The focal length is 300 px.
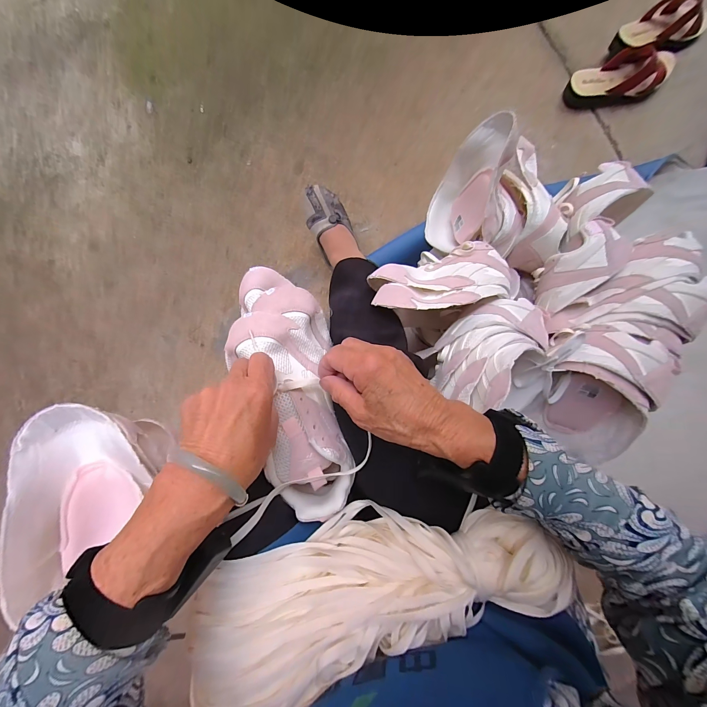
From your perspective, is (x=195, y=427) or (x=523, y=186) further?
(x=523, y=186)

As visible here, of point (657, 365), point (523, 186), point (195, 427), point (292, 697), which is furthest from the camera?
point (523, 186)

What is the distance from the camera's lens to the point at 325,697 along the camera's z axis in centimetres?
24.3

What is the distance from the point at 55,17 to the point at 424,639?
5.179ft

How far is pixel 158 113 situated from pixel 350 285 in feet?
2.544

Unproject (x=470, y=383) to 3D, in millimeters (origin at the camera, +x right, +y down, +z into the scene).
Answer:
(144, 37, 372)

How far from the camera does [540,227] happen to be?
18.37 inches

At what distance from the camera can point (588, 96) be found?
0.703 meters

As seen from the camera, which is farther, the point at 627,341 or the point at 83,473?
the point at 627,341

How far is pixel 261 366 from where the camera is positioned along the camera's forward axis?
264 millimetres

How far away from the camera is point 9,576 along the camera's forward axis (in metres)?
0.273

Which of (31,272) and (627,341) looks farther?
(31,272)

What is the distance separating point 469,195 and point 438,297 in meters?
0.220

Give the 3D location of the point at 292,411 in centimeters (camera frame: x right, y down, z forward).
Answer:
(-6.5, 6.2, 32.0)

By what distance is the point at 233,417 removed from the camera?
0.766ft

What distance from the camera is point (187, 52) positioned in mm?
798

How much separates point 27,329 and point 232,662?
94.7 cm

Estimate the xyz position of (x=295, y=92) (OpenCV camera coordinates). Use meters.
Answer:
(-0.148, -0.659, 0.761)

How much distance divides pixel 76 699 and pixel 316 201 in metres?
0.666

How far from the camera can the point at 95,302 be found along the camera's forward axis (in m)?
0.765

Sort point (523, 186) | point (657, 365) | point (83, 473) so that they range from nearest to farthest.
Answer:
point (83, 473)
point (657, 365)
point (523, 186)

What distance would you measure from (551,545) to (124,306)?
0.942 meters

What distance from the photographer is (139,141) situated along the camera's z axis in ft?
2.608
